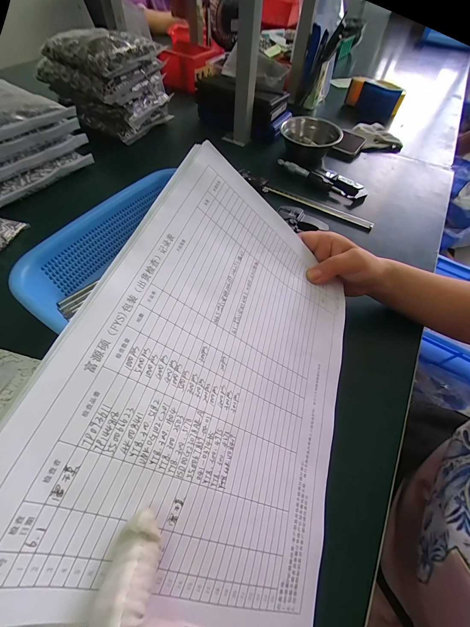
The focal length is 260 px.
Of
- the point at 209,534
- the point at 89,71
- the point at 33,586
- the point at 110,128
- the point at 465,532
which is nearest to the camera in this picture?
the point at 33,586

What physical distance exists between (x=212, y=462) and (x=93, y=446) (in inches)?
2.67

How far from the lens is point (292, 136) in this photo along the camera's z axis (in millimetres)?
564

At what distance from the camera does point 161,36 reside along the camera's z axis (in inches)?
29.12

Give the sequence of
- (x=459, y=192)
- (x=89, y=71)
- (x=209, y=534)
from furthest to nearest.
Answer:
(x=459, y=192) → (x=89, y=71) → (x=209, y=534)

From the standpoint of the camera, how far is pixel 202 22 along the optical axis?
64.4cm

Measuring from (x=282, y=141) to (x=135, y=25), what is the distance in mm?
353

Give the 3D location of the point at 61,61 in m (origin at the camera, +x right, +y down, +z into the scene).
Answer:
(-0.325, -0.472, 0.483)

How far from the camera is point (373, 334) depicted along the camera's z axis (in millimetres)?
359

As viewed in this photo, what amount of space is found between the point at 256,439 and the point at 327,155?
59.4cm

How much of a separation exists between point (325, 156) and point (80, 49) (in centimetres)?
49.4

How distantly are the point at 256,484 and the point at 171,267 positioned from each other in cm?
15.8

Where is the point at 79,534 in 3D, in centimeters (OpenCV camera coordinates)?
(-7.0, 10.0, 11.7)

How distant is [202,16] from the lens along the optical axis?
0.641 metres

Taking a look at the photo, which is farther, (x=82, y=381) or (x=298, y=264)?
(x=298, y=264)

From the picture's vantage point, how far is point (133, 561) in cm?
11.3

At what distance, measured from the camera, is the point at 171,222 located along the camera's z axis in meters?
0.190

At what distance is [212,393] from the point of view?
0.171m

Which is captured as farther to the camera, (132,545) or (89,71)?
(89,71)

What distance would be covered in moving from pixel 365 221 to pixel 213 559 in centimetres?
48.4

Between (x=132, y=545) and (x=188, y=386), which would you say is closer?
(x=132, y=545)

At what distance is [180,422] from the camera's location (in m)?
0.152

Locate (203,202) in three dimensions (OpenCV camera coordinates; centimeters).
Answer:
(-2.6, -9.2, 21.2)
